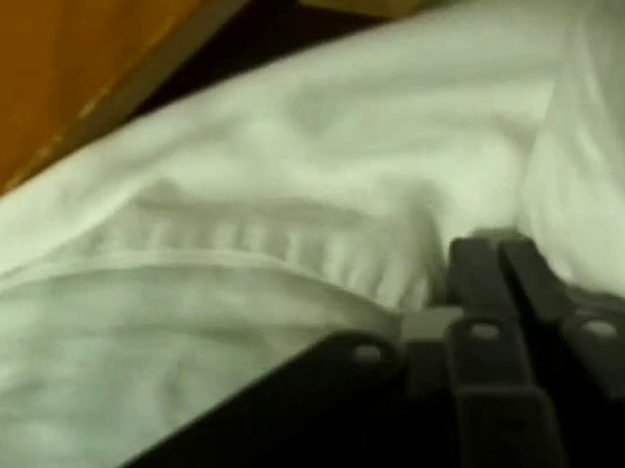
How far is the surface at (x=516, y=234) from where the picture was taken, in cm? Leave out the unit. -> 16.5
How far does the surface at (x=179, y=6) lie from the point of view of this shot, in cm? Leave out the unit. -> 14.5
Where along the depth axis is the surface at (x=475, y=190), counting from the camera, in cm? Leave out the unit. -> 15.7
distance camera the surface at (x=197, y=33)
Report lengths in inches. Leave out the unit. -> 5.9
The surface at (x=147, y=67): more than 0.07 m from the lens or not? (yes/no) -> Yes.
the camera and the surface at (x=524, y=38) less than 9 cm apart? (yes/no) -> No.
